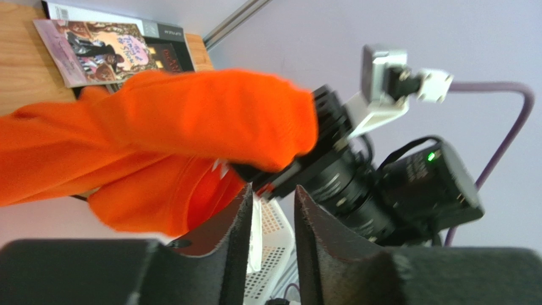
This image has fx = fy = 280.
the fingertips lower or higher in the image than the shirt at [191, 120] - lower
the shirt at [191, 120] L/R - left
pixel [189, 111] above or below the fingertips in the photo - above
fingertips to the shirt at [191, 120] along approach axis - 5.6 cm
